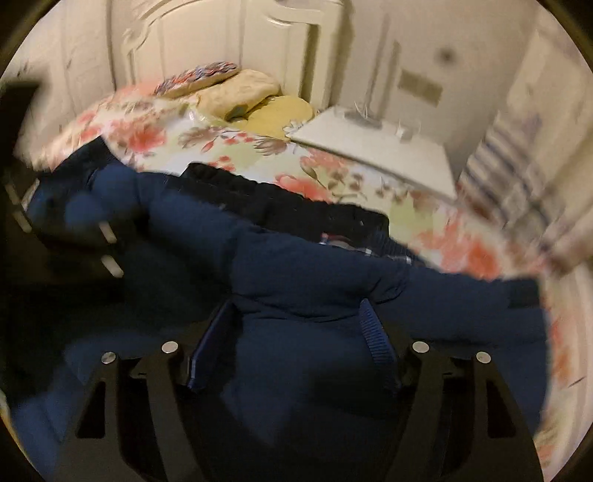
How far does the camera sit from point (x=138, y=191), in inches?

5.6

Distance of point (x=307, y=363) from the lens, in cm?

9.5

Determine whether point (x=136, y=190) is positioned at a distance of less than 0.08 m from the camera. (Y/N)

N

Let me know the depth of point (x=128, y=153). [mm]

273

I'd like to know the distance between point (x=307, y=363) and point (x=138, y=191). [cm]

16.5

